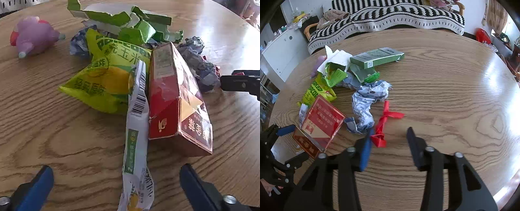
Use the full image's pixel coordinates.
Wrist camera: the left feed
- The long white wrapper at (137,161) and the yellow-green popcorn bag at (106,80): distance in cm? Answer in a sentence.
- The Euclidean distance from the long white wrapper at (137,161) to the yellow-green popcorn bag at (106,80) measures 6.2 centimeters.
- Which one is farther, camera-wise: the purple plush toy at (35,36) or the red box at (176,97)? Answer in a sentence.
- Between the purple plush toy at (35,36) and the red box at (176,97), the more distant from the lens is the purple plush toy.
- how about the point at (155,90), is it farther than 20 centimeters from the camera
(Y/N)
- N.
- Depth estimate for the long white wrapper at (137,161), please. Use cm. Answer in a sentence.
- In this image, the depth of the long white wrapper at (137,161) is roughly 10.6 centimeters.
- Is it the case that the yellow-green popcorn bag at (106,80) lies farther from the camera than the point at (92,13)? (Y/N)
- N.
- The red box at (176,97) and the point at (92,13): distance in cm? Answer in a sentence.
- Between the red box at (176,97) and the point at (92,13), the distance is 12.7 centimeters.
